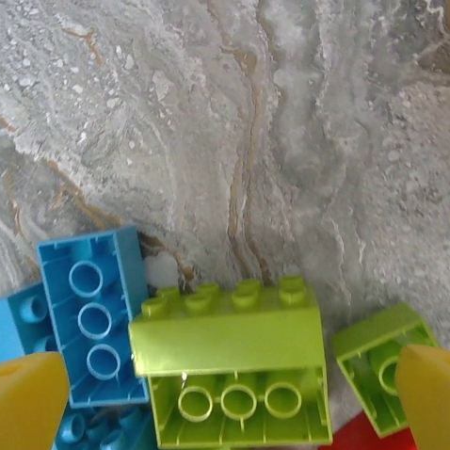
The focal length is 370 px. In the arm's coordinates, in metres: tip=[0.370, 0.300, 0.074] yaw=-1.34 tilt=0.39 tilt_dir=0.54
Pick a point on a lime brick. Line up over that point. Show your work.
Lime brick: at (226, 353)
Spot straight below the gripper: (240, 329)
Gap right in the image ~ -0.004 m
Gap up in the image ~ -0.008 m
Image right, in the arm's axes = (cos(yaw), sin(yaw)) = (cos(-1.34), sin(-1.34)) = (0.229, -0.973)
Image up, in the arm's axes = (-sin(yaw), cos(yaw)) = (0.973, 0.229)
Move = gap right * image right + gap up * image up = -0.004 * (0.229, -0.973) + (-0.008) * (0.973, 0.229) = (-0.009, 0.002) m
Goal = tip + move = (0.370, 0.300) + (-0.009, 0.002) = (0.361, 0.302) m
Distance to move = sqrt((-0.009)**2 + 0.002**2) = 0.009 m
Lined up before moving (within 0.02 m)? 0.009 < 0.02, so yes
